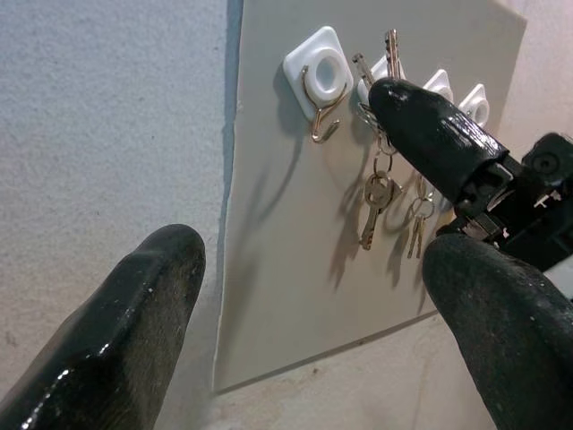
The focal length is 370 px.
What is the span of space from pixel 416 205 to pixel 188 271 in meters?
0.232

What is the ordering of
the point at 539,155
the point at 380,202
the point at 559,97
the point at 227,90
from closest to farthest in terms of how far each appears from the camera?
the point at 539,155 → the point at 227,90 → the point at 380,202 → the point at 559,97

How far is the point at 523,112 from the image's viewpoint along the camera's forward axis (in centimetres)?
37.7

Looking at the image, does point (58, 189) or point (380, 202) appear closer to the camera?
point (58, 189)

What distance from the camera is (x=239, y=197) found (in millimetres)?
190

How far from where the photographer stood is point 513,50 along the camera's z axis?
330 millimetres

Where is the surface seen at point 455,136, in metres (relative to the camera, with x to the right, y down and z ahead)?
(0.066, -0.031, 0.144)

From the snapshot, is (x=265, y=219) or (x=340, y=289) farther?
(x=340, y=289)

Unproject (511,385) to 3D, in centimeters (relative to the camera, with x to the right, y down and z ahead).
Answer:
(4.2, 3.2, 6.8)

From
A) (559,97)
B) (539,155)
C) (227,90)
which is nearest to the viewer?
(539,155)

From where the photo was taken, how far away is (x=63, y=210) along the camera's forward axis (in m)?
0.146

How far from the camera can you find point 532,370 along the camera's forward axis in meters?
0.062

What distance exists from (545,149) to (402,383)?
283 millimetres

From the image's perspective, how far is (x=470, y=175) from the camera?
0.139 m

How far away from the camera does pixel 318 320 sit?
0.256 m

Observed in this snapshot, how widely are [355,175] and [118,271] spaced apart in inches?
7.36

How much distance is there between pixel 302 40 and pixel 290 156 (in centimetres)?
6.0

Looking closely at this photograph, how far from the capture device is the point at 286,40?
18.2 cm

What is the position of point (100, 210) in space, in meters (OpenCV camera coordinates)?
(-0.081, -0.002, 0.154)

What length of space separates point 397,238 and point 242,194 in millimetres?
145

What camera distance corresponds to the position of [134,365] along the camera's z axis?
0.061 meters

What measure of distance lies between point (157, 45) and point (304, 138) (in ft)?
0.287

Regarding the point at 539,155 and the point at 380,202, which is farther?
the point at 380,202
